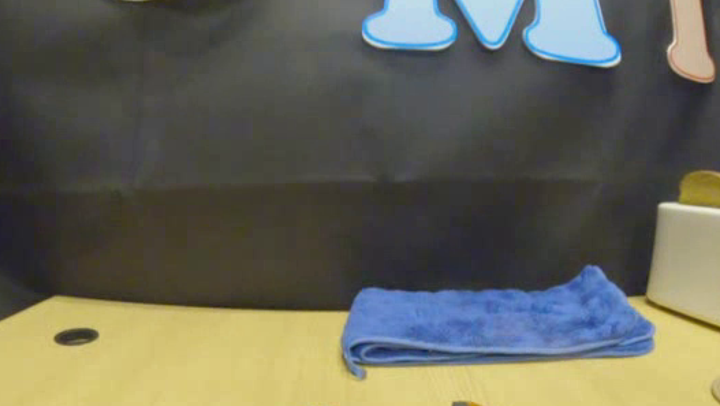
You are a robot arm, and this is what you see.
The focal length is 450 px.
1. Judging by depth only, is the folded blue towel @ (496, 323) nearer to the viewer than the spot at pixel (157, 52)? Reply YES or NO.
YES
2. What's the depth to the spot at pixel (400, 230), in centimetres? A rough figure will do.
56 cm
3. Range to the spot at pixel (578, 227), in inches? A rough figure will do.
22 in
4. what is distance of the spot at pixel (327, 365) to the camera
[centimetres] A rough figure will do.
42 cm
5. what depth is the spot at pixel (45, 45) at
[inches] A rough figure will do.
20 in
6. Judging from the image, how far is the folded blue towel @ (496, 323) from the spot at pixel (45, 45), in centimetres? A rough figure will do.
77 cm
